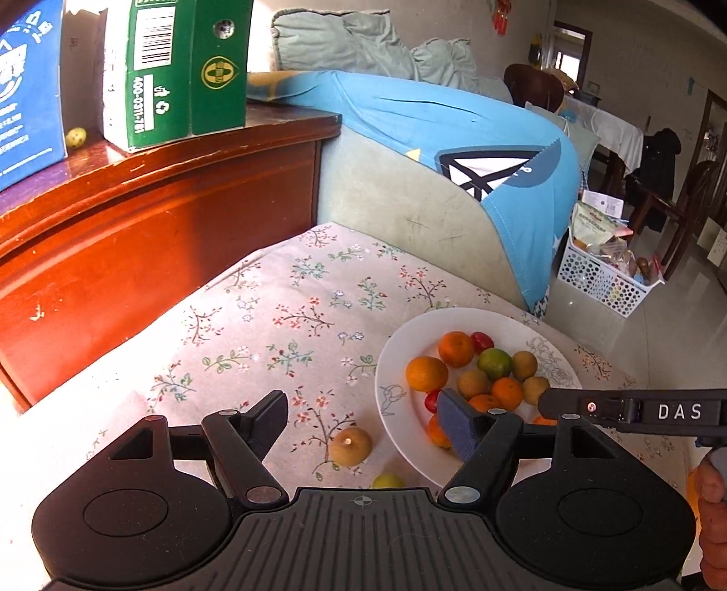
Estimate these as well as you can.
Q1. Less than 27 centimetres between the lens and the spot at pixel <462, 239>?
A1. No.

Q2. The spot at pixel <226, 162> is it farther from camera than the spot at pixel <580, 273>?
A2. No.

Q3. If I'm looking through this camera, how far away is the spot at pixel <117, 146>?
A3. That's 22.6 centimetres.

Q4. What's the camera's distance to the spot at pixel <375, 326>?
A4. Roughly 33.6 centimetres.

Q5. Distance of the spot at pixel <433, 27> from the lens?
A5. Somewhere near 94.0 centimetres.

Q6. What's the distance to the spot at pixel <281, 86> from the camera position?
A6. Approximately 41.2 centimetres.

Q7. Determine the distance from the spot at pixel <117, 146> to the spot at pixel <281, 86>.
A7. 28.2 centimetres

